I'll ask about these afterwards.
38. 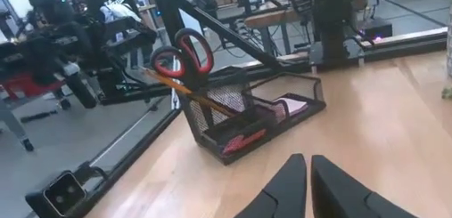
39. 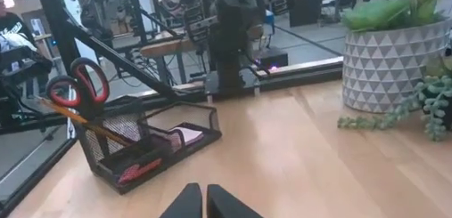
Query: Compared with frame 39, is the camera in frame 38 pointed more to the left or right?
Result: left
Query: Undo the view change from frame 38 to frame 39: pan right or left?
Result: left
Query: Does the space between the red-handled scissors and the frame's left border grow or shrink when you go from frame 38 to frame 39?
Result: shrink
